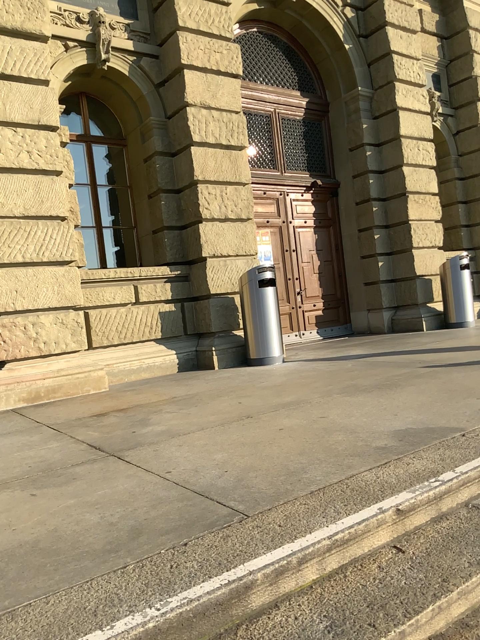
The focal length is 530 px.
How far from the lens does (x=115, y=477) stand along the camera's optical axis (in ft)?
8.44

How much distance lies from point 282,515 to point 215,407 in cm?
218

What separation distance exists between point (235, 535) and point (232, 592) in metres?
0.27

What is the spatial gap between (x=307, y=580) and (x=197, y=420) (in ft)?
6.67

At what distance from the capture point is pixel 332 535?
1.81 m

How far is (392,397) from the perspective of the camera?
3.83 meters

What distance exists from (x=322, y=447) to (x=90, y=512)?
3.88ft

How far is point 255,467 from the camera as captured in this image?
99.1 inches

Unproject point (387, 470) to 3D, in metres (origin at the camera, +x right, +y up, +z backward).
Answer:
(0.64, -0.67, -2.27)

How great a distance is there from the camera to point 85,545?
1849 mm

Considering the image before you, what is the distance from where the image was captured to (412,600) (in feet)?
5.21

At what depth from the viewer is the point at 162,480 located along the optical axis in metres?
2.47

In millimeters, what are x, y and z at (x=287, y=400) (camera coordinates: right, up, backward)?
(378, -677, -4129)

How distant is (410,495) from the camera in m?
2.02

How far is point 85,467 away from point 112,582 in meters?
1.28

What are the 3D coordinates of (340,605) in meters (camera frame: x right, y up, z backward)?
(0.30, -0.88, -1.59)

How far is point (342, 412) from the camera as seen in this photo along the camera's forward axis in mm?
3482
